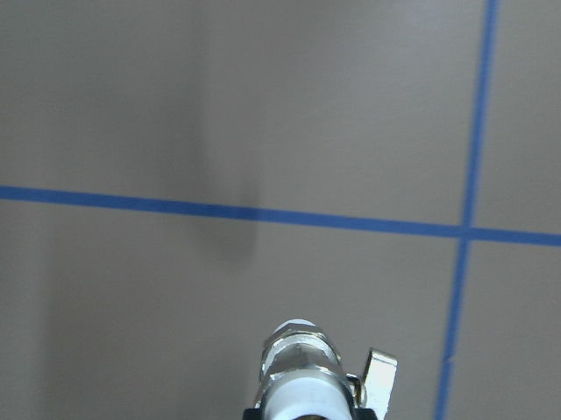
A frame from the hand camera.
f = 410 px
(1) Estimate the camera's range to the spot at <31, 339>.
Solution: 31.5 centimetres
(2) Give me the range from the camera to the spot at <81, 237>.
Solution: 31.4 centimetres
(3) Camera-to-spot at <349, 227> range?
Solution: 32.5 centimetres
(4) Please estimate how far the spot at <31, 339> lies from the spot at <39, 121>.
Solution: 16.9 centimetres
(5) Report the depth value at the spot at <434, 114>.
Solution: 32.4 centimetres
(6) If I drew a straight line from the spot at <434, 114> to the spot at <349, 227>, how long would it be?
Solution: 11.3 centimetres
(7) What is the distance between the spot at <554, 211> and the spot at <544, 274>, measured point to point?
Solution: 5.3 centimetres
